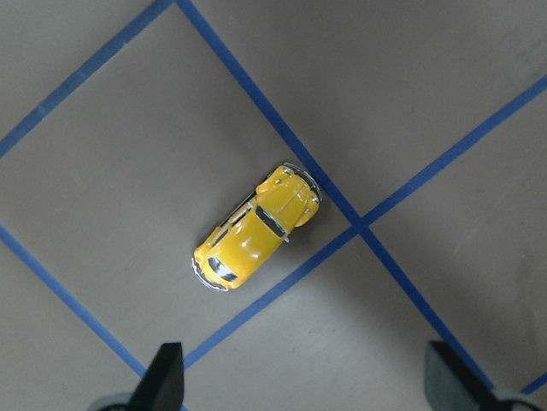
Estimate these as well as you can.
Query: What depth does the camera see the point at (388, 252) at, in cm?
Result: Looks like 35.2 cm.
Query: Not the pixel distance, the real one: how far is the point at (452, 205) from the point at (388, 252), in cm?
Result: About 6.8 cm apart.
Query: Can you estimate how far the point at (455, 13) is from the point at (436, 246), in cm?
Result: My estimate is 19.3 cm.
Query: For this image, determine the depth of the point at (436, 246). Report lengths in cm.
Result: That's 35.2 cm.
